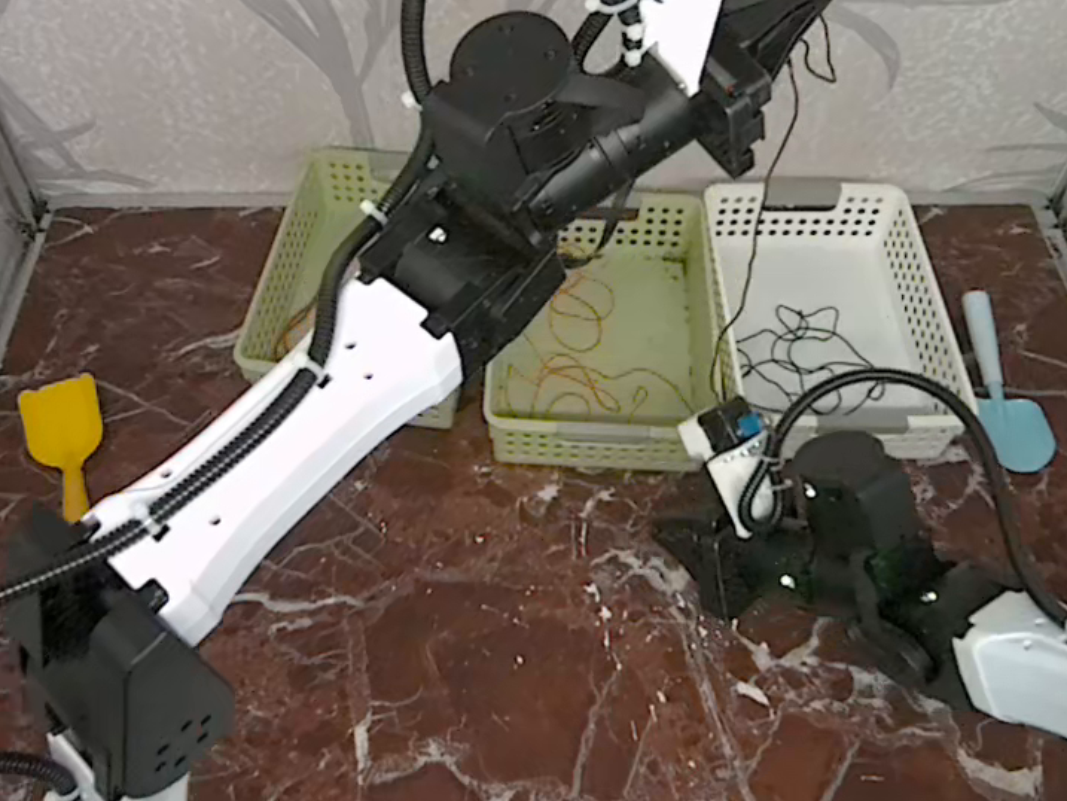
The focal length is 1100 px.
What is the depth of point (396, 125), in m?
1.206
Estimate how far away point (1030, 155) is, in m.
1.236
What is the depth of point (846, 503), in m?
0.684
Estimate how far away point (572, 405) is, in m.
1.052
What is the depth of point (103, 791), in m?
0.499
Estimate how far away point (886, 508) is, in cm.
67.2
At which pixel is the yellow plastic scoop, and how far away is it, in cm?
(64, 420), 104.3 cm
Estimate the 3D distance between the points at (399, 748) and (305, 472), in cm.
45.0
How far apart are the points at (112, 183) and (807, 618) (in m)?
0.881
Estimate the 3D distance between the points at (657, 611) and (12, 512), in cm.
58.4
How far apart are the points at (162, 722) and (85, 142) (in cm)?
88.0
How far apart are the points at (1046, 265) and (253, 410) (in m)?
0.989
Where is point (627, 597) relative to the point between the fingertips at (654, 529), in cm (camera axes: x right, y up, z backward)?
-1.3, -7.4, -7.3
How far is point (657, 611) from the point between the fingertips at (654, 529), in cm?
10.8
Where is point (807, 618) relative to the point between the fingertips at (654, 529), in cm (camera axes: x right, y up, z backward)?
13.9, -9.0, -6.5
